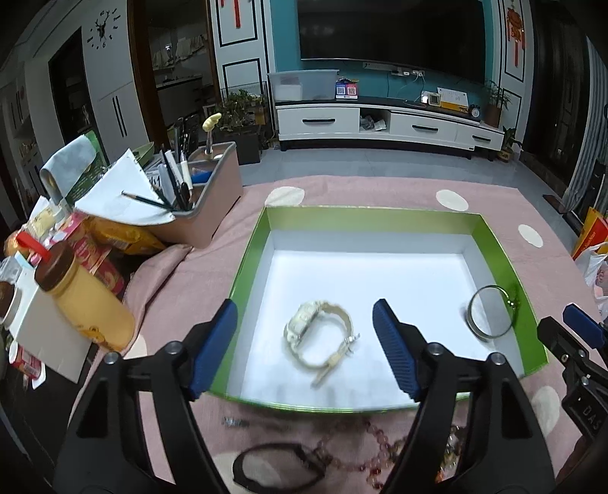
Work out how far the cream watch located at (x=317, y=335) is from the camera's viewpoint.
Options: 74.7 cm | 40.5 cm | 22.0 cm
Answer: 22.0 cm
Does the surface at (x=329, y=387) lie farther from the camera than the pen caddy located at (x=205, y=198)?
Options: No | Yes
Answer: No
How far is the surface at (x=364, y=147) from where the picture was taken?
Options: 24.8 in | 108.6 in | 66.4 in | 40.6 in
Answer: 66.4 in
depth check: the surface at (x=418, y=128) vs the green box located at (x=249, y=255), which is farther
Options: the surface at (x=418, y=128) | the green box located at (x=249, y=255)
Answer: the surface at (x=418, y=128)
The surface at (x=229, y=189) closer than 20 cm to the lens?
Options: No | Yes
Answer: No
